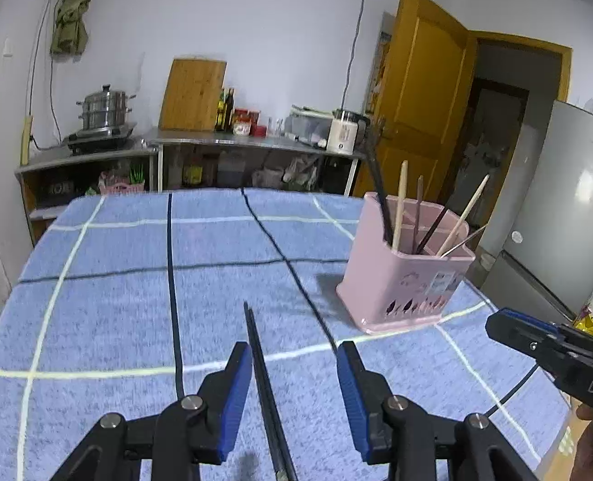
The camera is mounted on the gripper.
- How far away does the kettle near (345,130) sit from the point where this was shot?
- 1.37 meters
- Who is nearer to the camera, the yellow door near (420,96) or the blue checked tablecloth near (114,310)?
- The blue checked tablecloth
- distance camera the surface at (498,383)
- 0.26 meters
- what depth is the surface at (397,167) at
- 1.72 meters
- How far back from the lens is the steamer pot near (104,111)?
- 0.98 meters
- Based on this photo, what's the distance between the yellow door near (420,96) and the wooden cutting board near (191,93)?
- 1.37 meters
- Find the depth of the wooden cutting board near (191,93).
- 1.35 meters
